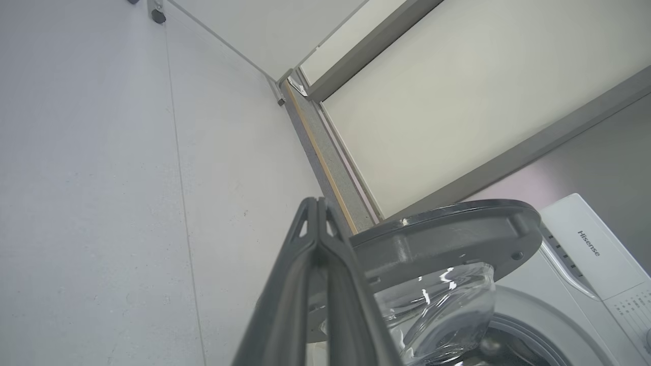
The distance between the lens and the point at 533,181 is 4.0 feet.
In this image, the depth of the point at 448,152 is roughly 5.0 feet.
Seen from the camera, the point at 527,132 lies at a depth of 4.3 feet.
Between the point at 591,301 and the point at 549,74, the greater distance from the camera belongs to the point at 549,74.
